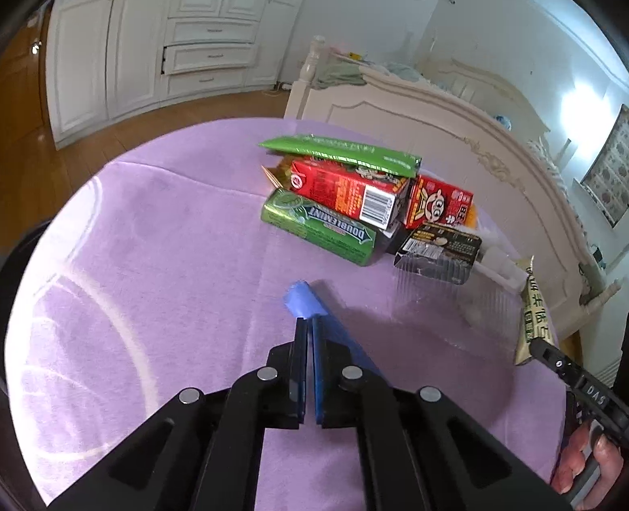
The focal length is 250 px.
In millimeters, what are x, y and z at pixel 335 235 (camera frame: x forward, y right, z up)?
(161, 13, 13)

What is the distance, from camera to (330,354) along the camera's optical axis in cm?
8.5

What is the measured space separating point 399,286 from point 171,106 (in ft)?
6.714

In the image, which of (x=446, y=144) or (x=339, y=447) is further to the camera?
(x=446, y=144)

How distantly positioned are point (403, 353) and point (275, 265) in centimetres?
9.3

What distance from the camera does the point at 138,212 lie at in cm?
13.0

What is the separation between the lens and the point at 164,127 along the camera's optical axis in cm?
119.9

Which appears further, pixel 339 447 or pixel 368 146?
pixel 368 146

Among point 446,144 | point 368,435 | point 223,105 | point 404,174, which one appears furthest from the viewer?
point 223,105

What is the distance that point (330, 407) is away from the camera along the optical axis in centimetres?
6.2

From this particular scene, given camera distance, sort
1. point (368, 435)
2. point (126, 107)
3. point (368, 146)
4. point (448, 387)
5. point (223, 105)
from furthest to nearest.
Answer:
1. point (223, 105)
2. point (126, 107)
3. point (368, 146)
4. point (448, 387)
5. point (368, 435)

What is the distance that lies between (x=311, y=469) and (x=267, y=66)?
8.838 ft

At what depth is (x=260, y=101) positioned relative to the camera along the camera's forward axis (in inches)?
72.02

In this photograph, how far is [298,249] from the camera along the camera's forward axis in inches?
6.25

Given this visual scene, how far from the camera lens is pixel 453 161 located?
846mm

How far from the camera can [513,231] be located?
806 millimetres

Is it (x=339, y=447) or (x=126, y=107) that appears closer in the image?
(x=339, y=447)

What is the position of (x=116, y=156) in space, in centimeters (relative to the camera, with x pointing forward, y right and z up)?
(92.5, -104.0, 53.8)

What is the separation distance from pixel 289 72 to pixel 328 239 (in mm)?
2787

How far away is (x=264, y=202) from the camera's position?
17.5 cm

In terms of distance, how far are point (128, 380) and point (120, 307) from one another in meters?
0.036

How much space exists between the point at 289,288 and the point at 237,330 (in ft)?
0.124

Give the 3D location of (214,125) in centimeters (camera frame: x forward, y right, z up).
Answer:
(22.4, -10.5, 14.0)
